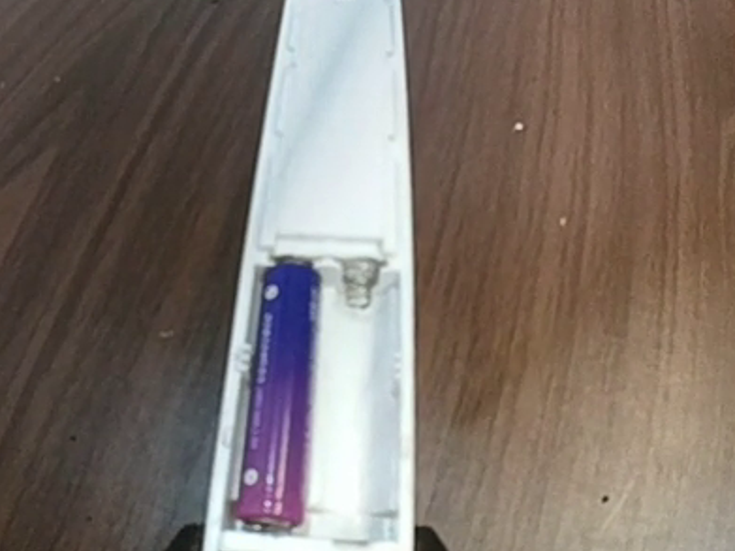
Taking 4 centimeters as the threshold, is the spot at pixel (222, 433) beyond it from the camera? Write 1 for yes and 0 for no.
1

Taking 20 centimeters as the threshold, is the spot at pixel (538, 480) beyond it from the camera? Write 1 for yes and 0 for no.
0

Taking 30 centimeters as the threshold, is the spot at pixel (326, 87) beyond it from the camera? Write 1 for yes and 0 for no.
0

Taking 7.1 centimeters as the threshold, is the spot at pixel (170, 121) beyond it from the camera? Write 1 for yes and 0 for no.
1

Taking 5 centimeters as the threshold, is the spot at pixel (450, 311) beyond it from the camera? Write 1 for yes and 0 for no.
1

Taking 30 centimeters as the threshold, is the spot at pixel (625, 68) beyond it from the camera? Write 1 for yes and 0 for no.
0

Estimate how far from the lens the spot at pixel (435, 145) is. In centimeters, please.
15.1 centimeters.

